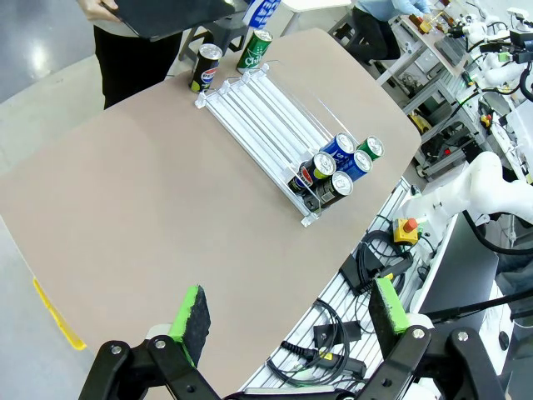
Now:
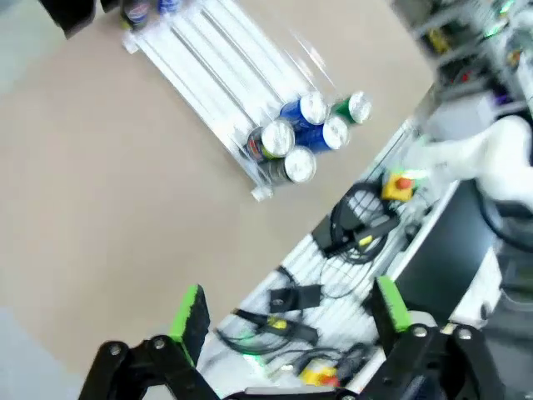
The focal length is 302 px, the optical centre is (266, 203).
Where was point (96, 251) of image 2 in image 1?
[168, 261]
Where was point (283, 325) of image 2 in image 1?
[330, 358]
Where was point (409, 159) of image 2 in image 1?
[410, 209]
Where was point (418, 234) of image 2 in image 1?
[429, 273]
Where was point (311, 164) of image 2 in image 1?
[350, 183]
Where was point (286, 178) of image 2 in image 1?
[333, 193]
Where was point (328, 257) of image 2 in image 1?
[359, 294]
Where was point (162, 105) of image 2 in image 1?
[226, 148]
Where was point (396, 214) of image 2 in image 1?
[409, 256]
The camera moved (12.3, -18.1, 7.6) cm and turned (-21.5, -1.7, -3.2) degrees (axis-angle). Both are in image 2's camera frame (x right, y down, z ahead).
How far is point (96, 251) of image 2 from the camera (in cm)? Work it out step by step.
Match in image 1: (168, 261)
Lens distortion: too large to triangulate
Estimated depth ~ 44.2 cm
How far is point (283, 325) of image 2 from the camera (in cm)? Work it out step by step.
Match in image 1: (330, 358)
Lens distortion: too large to triangulate
Estimated depth ~ 70.6 cm
